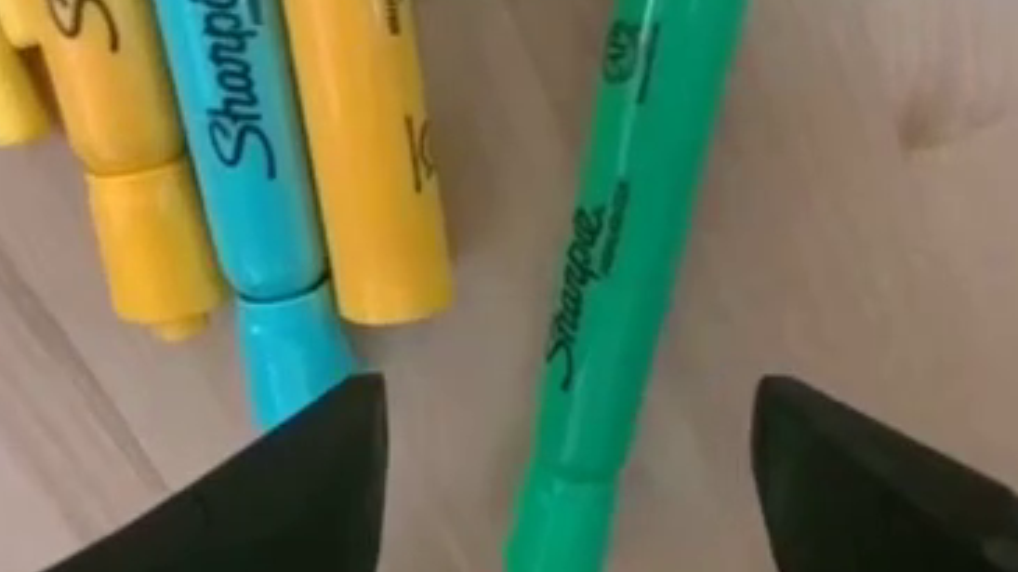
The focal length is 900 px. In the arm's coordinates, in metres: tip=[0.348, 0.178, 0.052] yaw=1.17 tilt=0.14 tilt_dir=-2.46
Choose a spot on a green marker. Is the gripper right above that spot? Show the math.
Green marker: at (623, 227)
Spot straight below the gripper: (587, 343)
Gap right in the picture ≈ 0.004 m
Gap up in the picture ≈ 0.018 m
Picture right, in the arm's axes = (cos(yaw), sin(yaw)) = (cos(1.17), sin(1.17)) = (0.390, 0.921)
Picture up, in the arm's axes = (-sin(yaw), cos(yaw)) = (-0.921, 0.390)
Move = gap right × picture right + gap up × picture up = 0.004 × (0.390, 0.921) + 0.018 × (-0.921, 0.390) = (-0.015, 0.011) m
Goal = tip + move = (0.348, 0.178) + (-0.015, 0.011) = (0.333, 0.189) m
Length of the move = √((-0.015)² + 0.011²) = 0.019 m
Lined up (within 0.02 m)? 0.019 < 0.02, so yes
